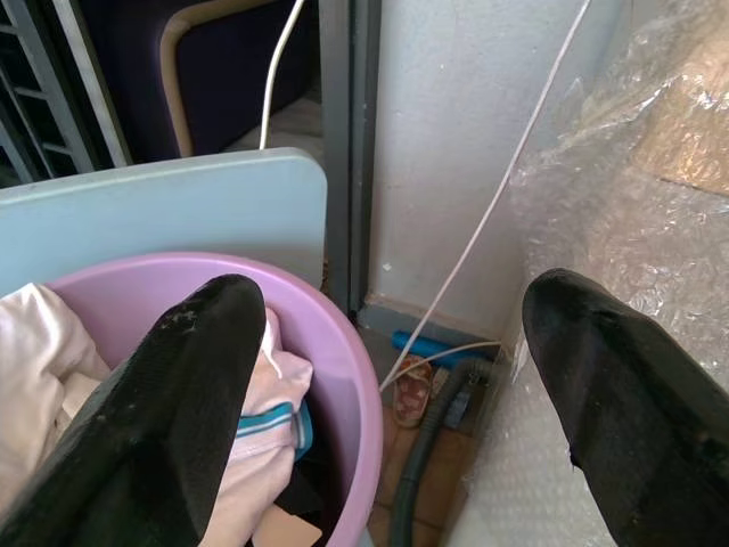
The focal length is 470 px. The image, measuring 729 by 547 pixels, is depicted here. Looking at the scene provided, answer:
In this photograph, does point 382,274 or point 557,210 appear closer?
point 557,210

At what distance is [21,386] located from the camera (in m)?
0.357

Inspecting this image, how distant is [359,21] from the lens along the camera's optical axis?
0.698 m

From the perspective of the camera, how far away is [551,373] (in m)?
0.093

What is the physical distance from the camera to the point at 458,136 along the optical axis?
2.617 feet

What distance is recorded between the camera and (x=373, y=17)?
70.2 centimetres

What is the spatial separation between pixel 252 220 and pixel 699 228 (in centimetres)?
38.3

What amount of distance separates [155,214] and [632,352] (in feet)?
1.439

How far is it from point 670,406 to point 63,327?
1.418 feet

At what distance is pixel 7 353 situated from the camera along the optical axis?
35.7 centimetres

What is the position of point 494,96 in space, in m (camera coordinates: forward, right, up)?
(0.737, 0.203, 0.281)

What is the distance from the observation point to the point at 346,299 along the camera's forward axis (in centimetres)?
104.2

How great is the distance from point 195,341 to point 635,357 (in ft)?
0.214

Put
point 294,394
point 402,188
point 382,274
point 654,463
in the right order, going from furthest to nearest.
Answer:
point 382,274 > point 402,188 > point 294,394 > point 654,463

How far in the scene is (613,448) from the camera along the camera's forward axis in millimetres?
71

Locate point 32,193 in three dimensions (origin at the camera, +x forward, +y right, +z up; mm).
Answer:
(391, -285, 67)

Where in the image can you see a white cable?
[498,194]

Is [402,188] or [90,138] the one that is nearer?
[402,188]
